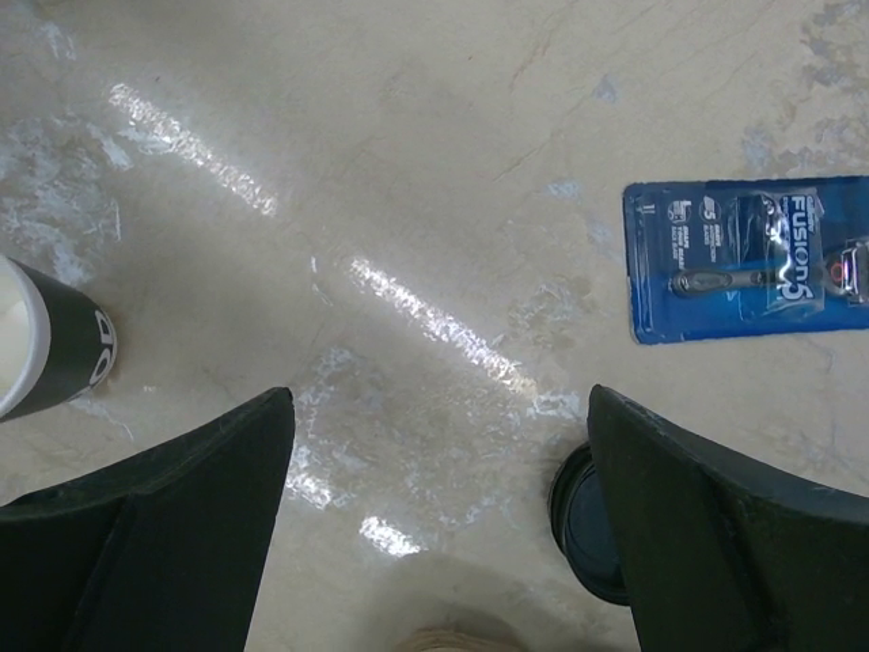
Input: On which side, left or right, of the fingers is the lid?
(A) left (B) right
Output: B
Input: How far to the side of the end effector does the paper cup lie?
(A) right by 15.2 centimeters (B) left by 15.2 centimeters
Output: B
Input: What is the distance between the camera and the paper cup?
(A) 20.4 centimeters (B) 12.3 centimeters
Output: A
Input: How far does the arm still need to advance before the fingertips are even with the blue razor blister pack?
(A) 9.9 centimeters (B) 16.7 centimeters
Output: B
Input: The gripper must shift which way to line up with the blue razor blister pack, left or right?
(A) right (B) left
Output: A
